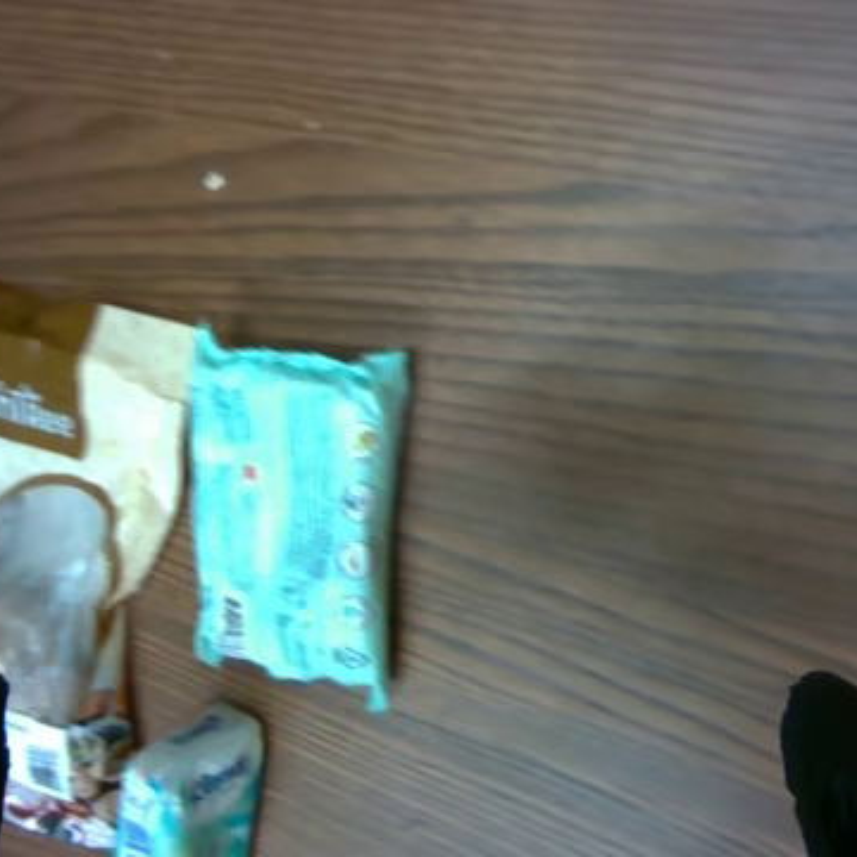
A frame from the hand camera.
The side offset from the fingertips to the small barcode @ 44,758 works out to 5.8 inches to the left.
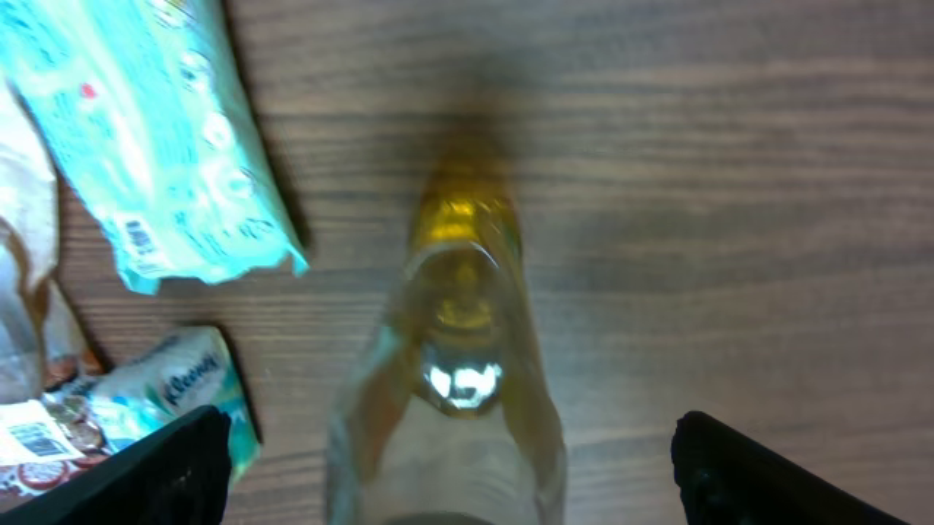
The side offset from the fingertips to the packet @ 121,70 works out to 4.5 inches to the left.
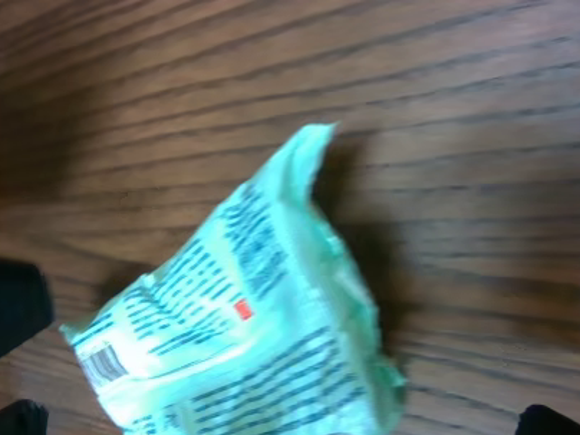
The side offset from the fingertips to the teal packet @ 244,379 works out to 0.5 inches to the left.
